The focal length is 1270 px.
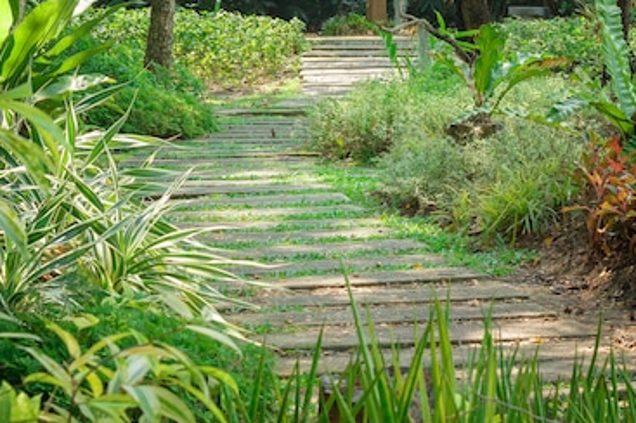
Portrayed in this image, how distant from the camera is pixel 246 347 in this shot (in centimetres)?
469

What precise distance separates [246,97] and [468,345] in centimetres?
1010

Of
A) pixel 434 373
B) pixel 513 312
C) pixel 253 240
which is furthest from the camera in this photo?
pixel 253 240

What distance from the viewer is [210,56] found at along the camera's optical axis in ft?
55.9

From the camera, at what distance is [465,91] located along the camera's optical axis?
38.2ft

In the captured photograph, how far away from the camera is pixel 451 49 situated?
13.4 m

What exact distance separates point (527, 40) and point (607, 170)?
1067 centimetres

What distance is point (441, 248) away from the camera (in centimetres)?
763

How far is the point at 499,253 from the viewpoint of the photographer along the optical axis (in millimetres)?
7552

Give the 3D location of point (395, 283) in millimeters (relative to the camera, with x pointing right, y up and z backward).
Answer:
(410, -377, -6663)

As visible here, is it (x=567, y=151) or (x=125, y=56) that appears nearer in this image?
(x=567, y=151)

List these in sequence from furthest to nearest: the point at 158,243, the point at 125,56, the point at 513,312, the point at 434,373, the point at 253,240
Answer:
1. the point at 125,56
2. the point at 253,240
3. the point at 513,312
4. the point at 158,243
5. the point at 434,373

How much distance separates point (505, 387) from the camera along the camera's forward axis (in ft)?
9.60

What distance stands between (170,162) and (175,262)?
16.0 feet

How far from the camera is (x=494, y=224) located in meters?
7.79

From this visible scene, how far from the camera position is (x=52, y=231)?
4784 millimetres

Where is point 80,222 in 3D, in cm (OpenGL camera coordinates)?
(-88, -4, -472)

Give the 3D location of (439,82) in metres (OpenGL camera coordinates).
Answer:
(1.23, 1.31, -12.82)

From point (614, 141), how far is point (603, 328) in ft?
6.11

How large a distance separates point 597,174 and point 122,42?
10.3 meters

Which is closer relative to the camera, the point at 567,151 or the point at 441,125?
the point at 567,151

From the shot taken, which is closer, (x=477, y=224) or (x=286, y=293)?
(x=286, y=293)

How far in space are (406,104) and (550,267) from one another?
417 centimetres
